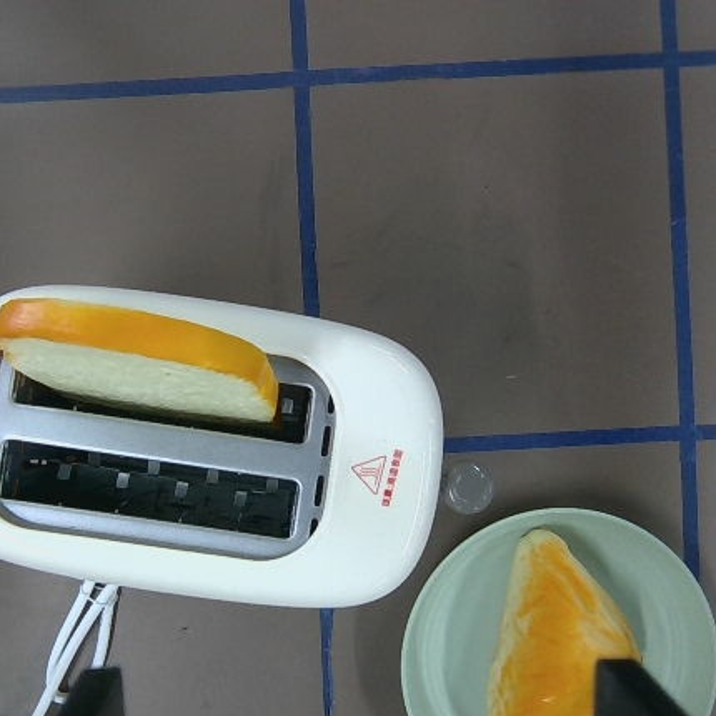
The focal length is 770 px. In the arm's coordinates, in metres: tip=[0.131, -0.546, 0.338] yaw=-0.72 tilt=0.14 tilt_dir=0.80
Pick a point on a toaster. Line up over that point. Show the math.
Toaster: at (302, 508)
Spot straight below the gripper: (323, 545)
Error right in the image: about -0.008 m
Error up in the image: about 0.015 m
Image right, in the arm's axes = (cos(yaw), sin(yaw)) = (cos(-0.72), sin(-0.72)) = (0.752, -0.659)
Image up, in the arm's axes = (-sin(yaw), cos(yaw)) = (0.659, 0.752)
Move = error right * image right + error up * image up = -0.008 * (0.752, -0.659) + 0.015 * (0.659, 0.752) = (0.004, 0.017) m
New position = tip + move = (0.131, -0.546) + (0.004, 0.017) = (0.135, -0.529) m
Length of the move = sqrt(0.004^2 + 0.017^2) = 0.017 m
Lined up before the move (within 0.02 m)? 0.017 < 0.02, so yes
